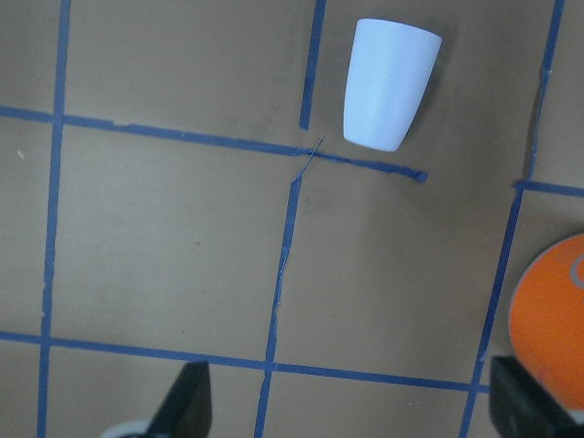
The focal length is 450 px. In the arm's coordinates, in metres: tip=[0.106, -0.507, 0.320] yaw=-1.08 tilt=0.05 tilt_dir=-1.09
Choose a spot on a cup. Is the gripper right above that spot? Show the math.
Cup: at (394, 54)
Going straight down, the gripper lands at: (312, 229)
Error right in the image ≈ 0.071 m
Error up in the image ≈ 0.162 m
Image right, in the arm's axes = (cos(yaw), sin(yaw)) = (cos(-1.08), sin(-1.08)) = (0.471, -0.882)
Image up, in the arm's axes = (-sin(yaw), cos(yaw)) = (0.882, 0.471)
Move = error right · image right + error up · image up = 0.071 · (0.471, -0.882) + 0.162 · (0.882, 0.471) = (0.176, 0.014) m
New position = tip + move = (0.106, -0.507) + (0.176, 0.014) = (0.282, -0.493) m
Distance to move = √(0.176² + 0.014²) = 0.177 m
Lined up (within 0.02 m)? 0.177 ≥ 0.02, so no
